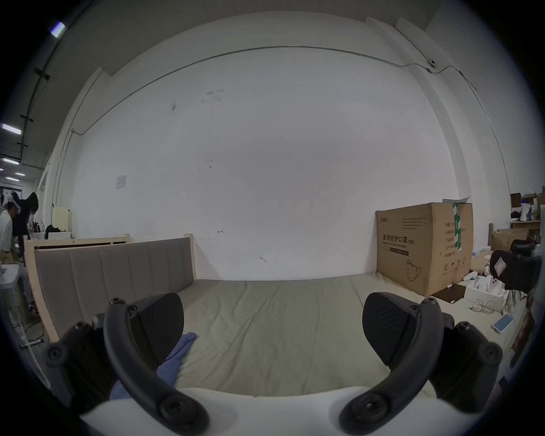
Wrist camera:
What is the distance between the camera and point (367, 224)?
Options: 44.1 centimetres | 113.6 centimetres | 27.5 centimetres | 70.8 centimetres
113.6 centimetres
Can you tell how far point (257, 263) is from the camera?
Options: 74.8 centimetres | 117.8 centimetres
117.8 centimetres
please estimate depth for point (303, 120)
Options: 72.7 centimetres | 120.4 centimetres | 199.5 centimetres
120.4 centimetres
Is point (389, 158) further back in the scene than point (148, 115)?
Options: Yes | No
No
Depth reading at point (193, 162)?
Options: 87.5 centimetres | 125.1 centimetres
125.1 centimetres
